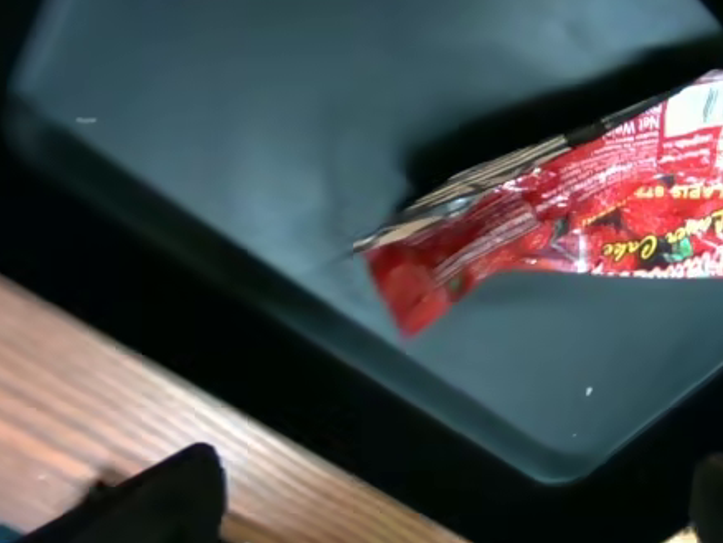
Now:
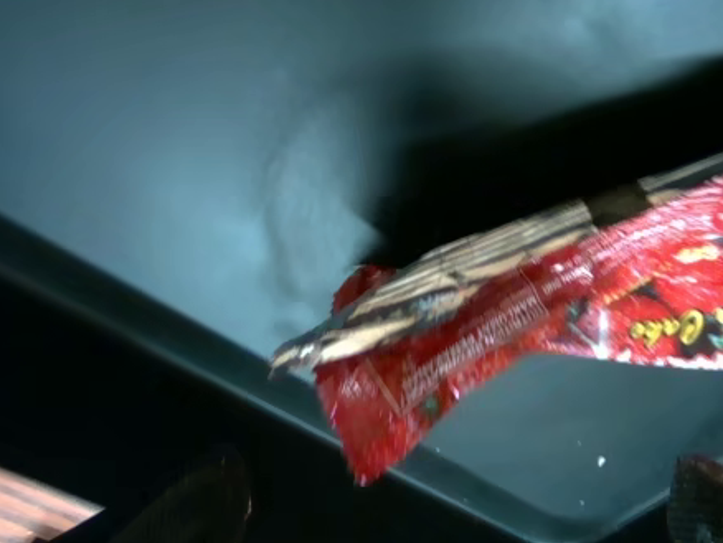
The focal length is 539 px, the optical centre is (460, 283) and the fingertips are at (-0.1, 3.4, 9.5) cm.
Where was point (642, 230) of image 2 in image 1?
[607, 165]
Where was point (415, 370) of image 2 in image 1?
[444, 259]
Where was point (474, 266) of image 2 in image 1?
[487, 178]
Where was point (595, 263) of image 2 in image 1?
[573, 191]
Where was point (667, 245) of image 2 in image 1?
[627, 183]
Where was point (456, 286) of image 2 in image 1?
[475, 191]
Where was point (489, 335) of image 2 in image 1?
[497, 236]
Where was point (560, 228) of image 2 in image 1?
[546, 150]
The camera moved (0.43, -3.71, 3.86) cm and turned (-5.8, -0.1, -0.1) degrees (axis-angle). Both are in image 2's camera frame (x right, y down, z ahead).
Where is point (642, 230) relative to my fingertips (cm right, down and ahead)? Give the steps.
Match in image 1: (607, 165)
Lens distortion: small
Corrected for the turn = (607, 165) rotated by (5.8, 0.1, 0.1) degrees = (612, 107)
Shift in y = 107 - 230 = -123 px
Pixels from centre = 107 - 283 = -176 px
Depth = (focal length * move down - pixels from centre * move ahead) / shift = (539 * (-3.71) - (-176) * 3.86) / (-123) = (-1999.69 - (-679.36)) / (-123) = -1320.33 / (-123) = 10.7 cm
Right of the camera = (x - centre x) * depth / focal length = (642 - 460) * 10.7 / 539 = 3.6 cm
Down from the camera = (y - centre y) * depth / focal length = (230 - 283) * 10.7 / 539 = -1.1 cm
Offset = (right, down, depth) - fingertips = (3.6, -1.1, 10.7) - (-0.1, 3.4, 9.5) = (3.7, -4.5, 1.2) cm
Between the fingers? no
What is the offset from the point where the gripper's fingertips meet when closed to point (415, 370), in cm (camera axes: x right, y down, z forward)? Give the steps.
Match in image 1: (444, 259)
Lens distortion: small
Corrected for the turn = (444, 259) rotated by (5.8, 0.1, 0.1) degrees = (445, 204)
Shift in y = 204 - 370 = -166 px
Pixels from centre = 204 - 283 = -79 px
Depth = (focal length * move down - pixels from centre * move ahead) / shift = (539 * (-3.71) - (-79) * 3.86) / (-166) = (-1999.69 - (-304.94)) / (-166) = -1694.75 / (-166) = 10.2 cm
Right of the camera = (x - centre x) * depth / focal length = (415 - 460) * 10.2 / 539 = -0.9 cm
Down from the camera = (y - centre y) * depth / focal length = (370 - 283) * 10.2 / 539 = 1.6 cm
Offset = (right, down, depth) - fingertips = (-0.9, 1.6, 10.2) - (-0.1, 3.4, 9.5) = (-0.8, -1.8, 0.7) cm
Between the fingers? maybe
